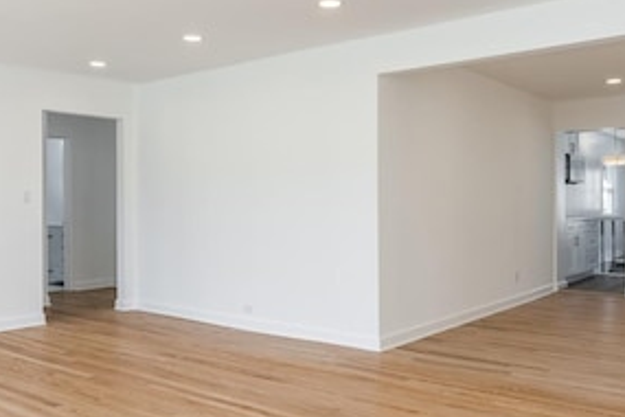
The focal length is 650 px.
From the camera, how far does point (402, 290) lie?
5.55 metres

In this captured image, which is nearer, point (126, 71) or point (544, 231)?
point (126, 71)

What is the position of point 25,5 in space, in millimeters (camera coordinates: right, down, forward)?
(-1913, -1351, 4351)

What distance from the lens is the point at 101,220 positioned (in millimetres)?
9291

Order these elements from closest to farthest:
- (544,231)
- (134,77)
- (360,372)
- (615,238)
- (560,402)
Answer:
(560,402), (360,372), (134,77), (544,231), (615,238)

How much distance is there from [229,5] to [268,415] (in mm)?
2647

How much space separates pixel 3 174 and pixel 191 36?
2497mm

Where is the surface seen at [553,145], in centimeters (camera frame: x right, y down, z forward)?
(327, -84, 871)

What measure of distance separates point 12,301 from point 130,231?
1499mm

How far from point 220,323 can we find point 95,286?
355cm

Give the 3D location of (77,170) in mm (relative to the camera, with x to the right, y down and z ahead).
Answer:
(-3268, -532, 9086)

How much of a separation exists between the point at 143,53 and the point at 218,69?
0.89m

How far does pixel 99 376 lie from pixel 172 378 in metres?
0.53

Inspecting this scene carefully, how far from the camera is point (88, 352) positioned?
5.36m

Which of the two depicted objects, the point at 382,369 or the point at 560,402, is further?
the point at 382,369

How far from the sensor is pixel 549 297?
8.14m

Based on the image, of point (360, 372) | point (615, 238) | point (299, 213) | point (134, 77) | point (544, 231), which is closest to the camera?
point (360, 372)

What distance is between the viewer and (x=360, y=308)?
539 cm

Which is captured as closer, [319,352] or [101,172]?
[319,352]

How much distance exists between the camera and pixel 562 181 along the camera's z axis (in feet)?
29.5

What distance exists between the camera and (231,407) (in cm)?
390

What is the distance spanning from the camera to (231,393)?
4174 millimetres

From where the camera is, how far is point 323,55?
18.3 feet
